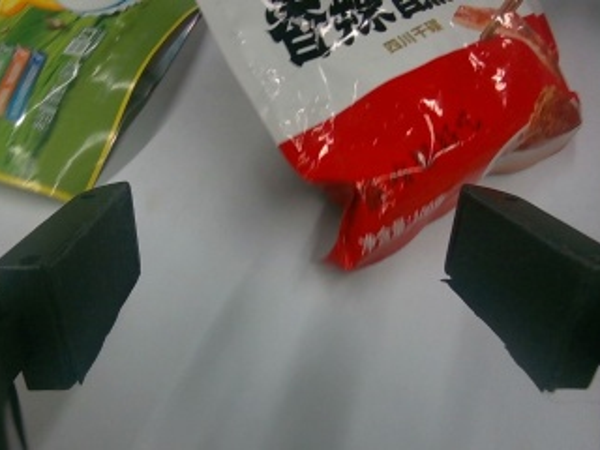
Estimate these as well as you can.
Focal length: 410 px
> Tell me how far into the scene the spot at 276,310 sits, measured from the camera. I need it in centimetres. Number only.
13.8
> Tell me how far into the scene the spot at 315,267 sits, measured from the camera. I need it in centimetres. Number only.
15.0
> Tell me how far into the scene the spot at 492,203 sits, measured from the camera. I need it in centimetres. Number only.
9.0
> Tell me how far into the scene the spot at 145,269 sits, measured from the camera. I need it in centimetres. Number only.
13.9
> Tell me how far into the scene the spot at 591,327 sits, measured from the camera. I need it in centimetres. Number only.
7.3
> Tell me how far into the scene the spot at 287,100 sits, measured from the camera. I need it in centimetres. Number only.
13.5
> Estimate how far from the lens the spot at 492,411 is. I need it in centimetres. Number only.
13.2
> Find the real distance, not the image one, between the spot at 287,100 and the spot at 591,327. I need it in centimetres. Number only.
10.1
